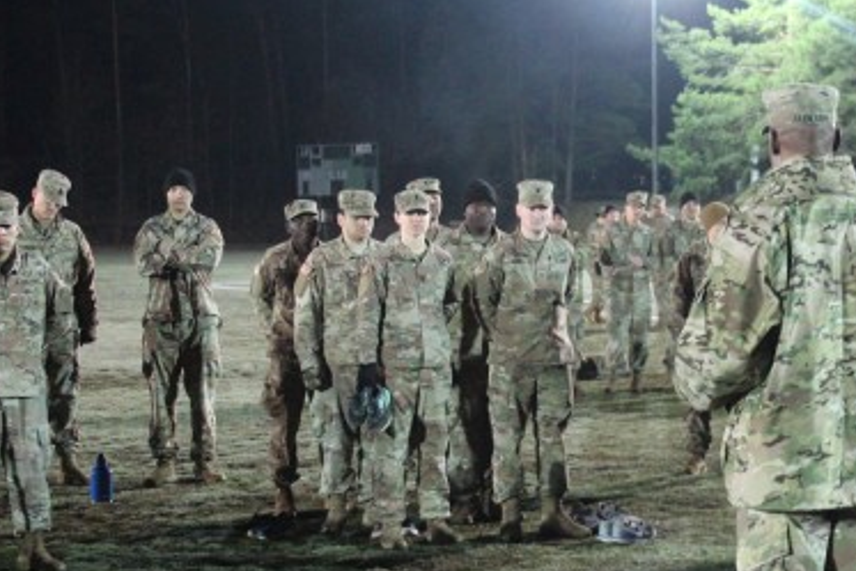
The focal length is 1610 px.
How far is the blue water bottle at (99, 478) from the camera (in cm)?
1264.8
